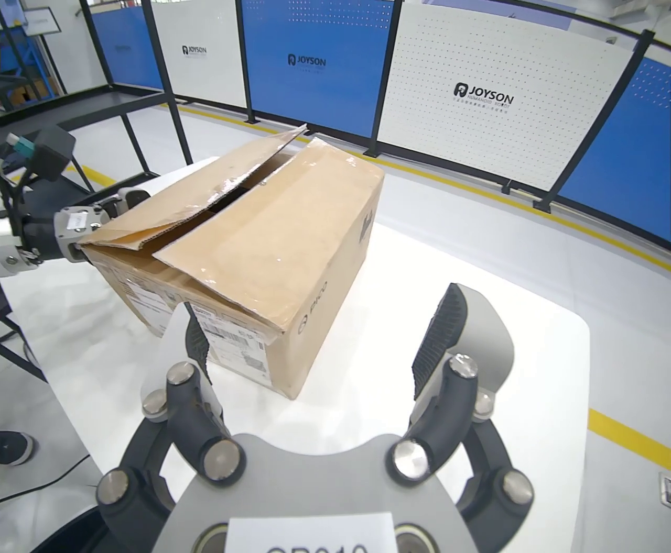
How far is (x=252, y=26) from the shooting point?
208.8cm

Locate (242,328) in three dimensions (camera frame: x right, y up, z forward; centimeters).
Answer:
(-7.1, -4.3, 21.6)

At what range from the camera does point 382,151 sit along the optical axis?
2361mm

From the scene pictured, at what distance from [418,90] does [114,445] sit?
2.546m

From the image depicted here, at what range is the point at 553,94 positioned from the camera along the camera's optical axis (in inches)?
60.23

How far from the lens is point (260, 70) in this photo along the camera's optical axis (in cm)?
233.3

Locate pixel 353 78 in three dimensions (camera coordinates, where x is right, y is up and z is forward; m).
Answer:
(0.233, 1.703, 2.053)

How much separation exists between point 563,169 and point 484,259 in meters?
1.209

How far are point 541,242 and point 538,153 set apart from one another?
0.770 m

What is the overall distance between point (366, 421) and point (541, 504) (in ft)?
0.670

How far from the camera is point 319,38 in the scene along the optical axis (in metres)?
1.949

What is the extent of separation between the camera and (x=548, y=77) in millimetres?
1483

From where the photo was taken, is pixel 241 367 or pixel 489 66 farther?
pixel 489 66

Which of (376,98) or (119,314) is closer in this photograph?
(119,314)

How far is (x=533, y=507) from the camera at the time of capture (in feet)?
0.801

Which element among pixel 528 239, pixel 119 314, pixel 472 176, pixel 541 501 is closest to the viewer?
pixel 541 501

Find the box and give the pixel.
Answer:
(251, 251)

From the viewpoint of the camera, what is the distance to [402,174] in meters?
2.112
